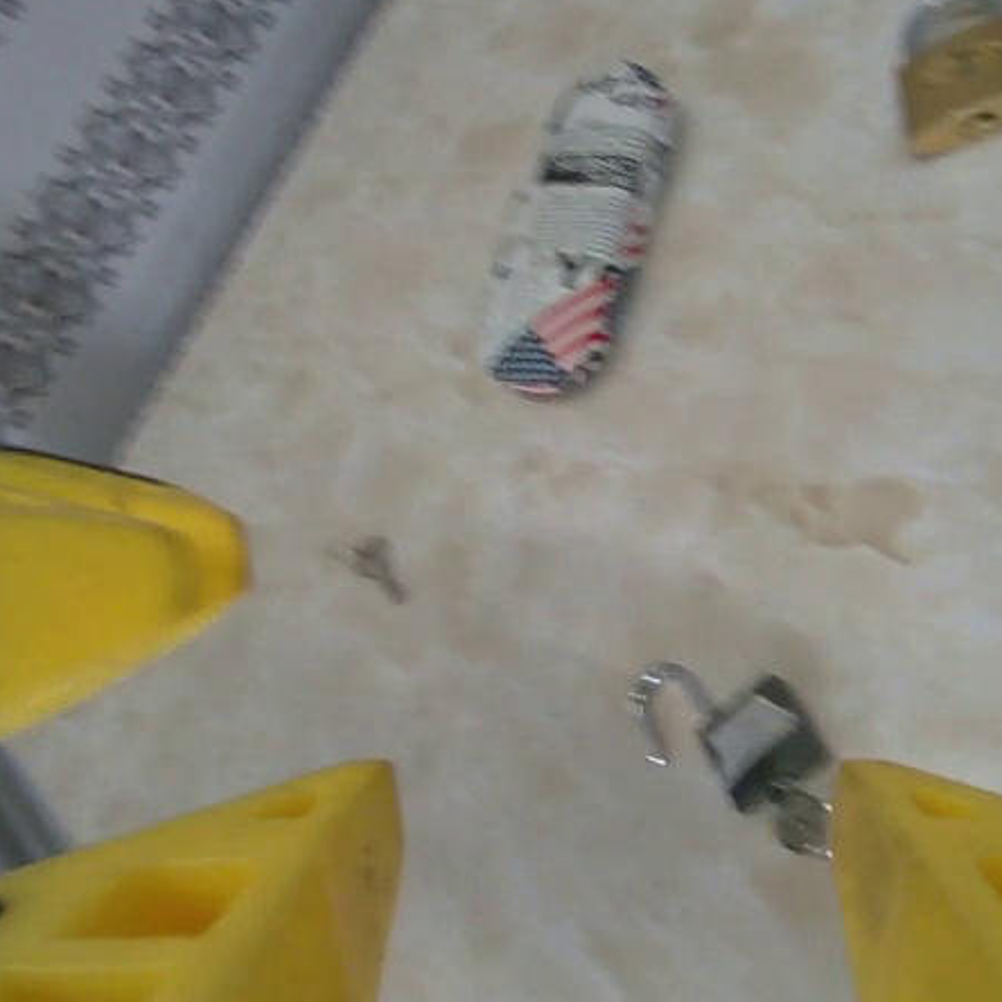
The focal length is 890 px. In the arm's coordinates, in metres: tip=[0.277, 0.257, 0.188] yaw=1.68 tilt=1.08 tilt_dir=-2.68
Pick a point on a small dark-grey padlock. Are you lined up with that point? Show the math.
Small dark-grey padlock: pixel (761, 743)
Spot straight below the gripper: (993, 907)
Gap right in the image ≈ -0.053 m
Gap up in the image ≈ 0.046 m
Image right, in the arm's axes = (cos(yaw), sin(yaw)) = (cos(1.68), sin(1.68)) = (-0.109, 0.994)
Image up, in the arm's axes = (-sin(yaw), cos(yaw)) = (-0.994, -0.109)
Move = gap right * image right + gap up * image up = -0.053 * (-0.109, 0.994) + 0.046 * (-0.994, -0.109) = (-0.040, -0.058) m
New position = tip + move = (0.277, 0.257) + (-0.040, -0.058) = (0.237, 0.199) m
Length of the move = sqrt((-0.040)^2 + (-0.058)^2) = 0.070 m
Lined up (within 0.02 m)? 0.070 >= 0.02, so no
